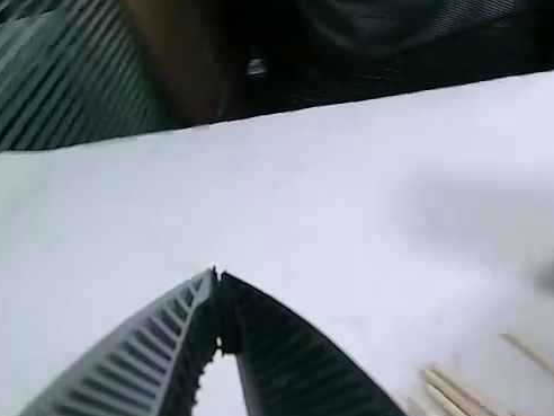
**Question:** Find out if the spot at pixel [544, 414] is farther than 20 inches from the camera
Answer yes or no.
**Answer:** No.

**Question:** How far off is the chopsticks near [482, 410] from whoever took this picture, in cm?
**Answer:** 28.0 centimeters.

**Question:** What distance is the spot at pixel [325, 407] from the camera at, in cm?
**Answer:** 9.3 centimeters.

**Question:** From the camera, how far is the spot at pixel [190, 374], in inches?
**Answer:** 4.2 inches.

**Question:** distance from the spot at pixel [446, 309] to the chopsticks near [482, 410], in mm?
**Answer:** 58 millimeters.

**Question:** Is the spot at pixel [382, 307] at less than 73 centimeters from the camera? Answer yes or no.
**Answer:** Yes.

